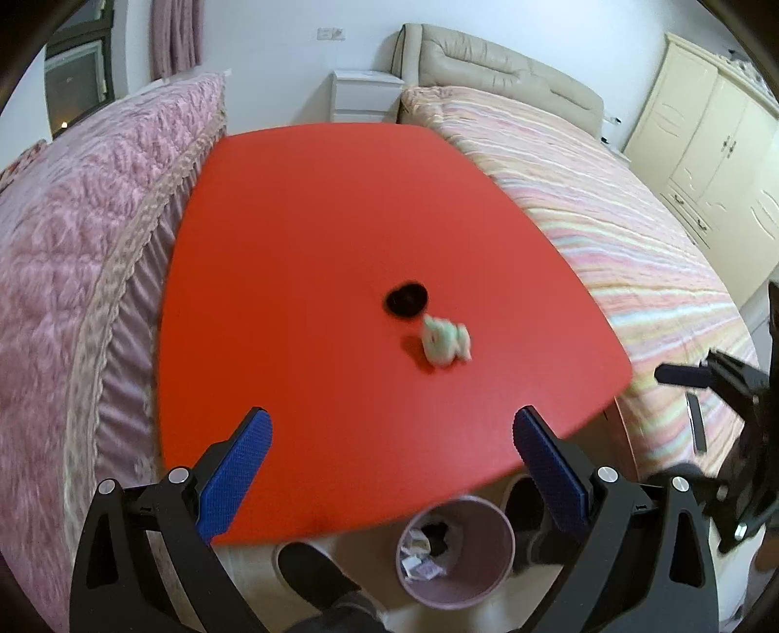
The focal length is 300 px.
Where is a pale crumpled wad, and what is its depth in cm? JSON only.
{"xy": [444, 341], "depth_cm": 24.6}
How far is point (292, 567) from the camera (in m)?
0.446
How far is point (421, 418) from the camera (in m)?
0.234
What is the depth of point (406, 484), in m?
0.202
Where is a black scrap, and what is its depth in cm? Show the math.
Position in the image: (407, 300)
Endpoints: (387, 312), (427, 292)
Apparent size = √((427 - 387)² + (312 - 292)²) = 45 px
True size ≈ 4.3 cm
Depth = focal length · true size / apparent size = 300 · 4.3 / 45 = 28.7 cm
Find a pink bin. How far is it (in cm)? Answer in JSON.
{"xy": [458, 555], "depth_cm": 50.8}
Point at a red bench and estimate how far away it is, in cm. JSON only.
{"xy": [341, 244], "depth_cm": 33.2}
